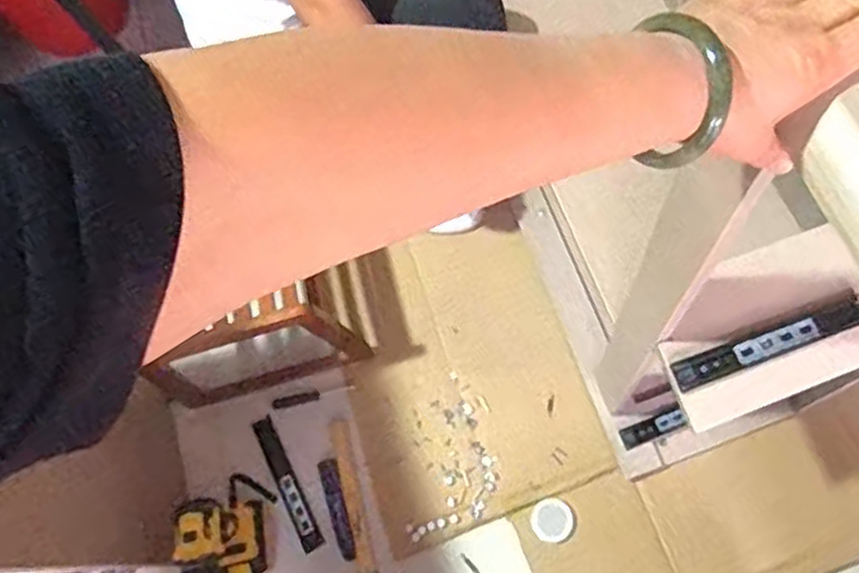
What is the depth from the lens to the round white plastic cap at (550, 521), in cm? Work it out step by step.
Edges: (529, 521), (576, 521)
Physical span parallel to the image plane ≈ 7.5 cm
Span in the image = 576 − 529 = 47 px
Focal length ≈ 740 px
Distance = focal length × physical span / span in the image = 740 × 7.5 / 47 = 118.1 cm
